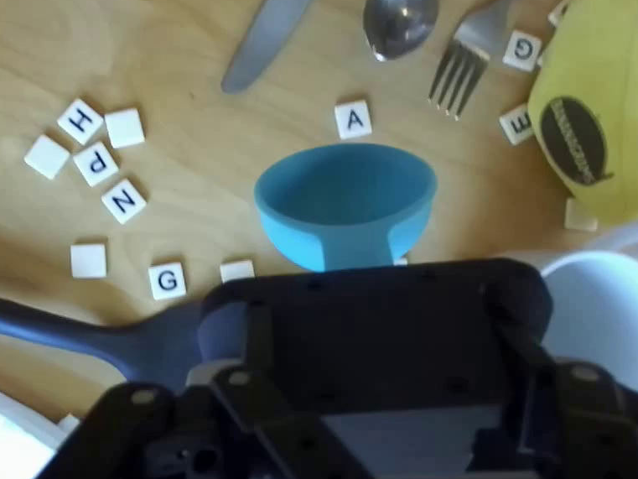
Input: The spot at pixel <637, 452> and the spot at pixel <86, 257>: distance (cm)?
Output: 30.2 cm
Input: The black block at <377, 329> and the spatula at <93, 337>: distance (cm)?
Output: 21.2 cm
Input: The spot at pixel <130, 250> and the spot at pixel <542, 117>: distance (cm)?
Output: 24.8 cm
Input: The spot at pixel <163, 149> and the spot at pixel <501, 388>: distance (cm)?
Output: 25.8 cm
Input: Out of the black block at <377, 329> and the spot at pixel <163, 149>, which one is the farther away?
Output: the spot at pixel <163, 149>
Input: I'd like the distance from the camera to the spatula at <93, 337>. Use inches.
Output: 12.5 in
